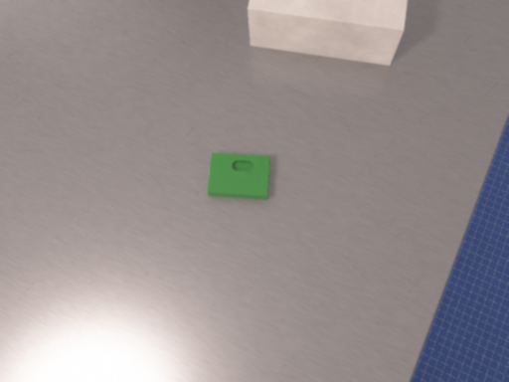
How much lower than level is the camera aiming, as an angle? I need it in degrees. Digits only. 72
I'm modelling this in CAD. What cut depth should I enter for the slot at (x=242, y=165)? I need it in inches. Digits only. 0.2
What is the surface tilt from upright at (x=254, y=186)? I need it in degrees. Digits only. 90
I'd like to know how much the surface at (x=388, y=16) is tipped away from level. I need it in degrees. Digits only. 0
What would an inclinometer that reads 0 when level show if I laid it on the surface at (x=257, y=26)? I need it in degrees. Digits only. 90
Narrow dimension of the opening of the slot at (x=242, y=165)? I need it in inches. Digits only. 0.5
